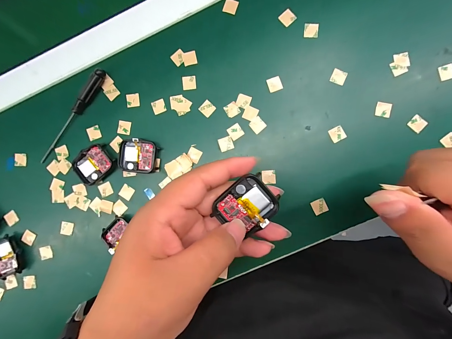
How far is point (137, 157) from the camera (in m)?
0.26
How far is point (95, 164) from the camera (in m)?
0.26
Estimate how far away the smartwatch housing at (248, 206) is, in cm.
16.8
